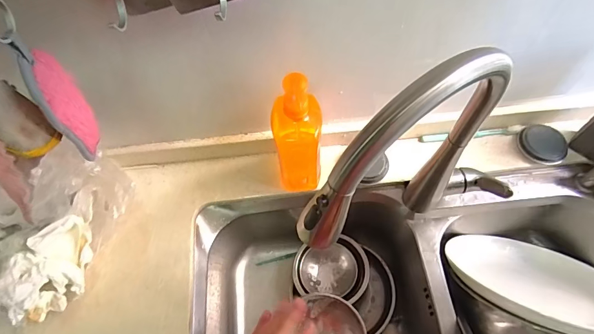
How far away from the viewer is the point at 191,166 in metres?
0.703

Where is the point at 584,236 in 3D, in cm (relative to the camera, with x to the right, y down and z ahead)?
(54.0, 13.1, 69.4)

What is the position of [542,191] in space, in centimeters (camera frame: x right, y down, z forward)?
(44.7, 4.5, 67.5)

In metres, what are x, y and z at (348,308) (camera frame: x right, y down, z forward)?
(0.071, 0.193, 0.503)

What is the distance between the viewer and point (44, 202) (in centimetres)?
55.5

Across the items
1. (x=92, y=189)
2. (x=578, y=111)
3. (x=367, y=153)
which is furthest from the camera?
(x=578, y=111)

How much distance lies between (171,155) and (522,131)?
25.91 inches

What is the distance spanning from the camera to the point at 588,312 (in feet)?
2.042

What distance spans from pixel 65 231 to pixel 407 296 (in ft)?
2.074

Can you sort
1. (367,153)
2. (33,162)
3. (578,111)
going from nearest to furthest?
(367,153) → (33,162) → (578,111)

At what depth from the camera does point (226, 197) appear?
65.6 centimetres

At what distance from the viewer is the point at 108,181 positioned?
630mm

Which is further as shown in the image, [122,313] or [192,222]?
[192,222]

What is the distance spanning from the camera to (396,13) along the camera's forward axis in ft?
2.267

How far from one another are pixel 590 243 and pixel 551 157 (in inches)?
7.16

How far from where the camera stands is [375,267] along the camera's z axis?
793mm

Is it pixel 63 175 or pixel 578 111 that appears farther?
pixel 578 111

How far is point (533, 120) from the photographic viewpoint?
709mm

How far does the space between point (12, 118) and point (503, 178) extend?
0.730 metres

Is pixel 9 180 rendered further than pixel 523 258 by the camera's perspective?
No

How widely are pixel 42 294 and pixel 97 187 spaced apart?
0.175 m

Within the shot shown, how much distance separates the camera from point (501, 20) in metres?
0.662

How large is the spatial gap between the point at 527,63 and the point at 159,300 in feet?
2.401
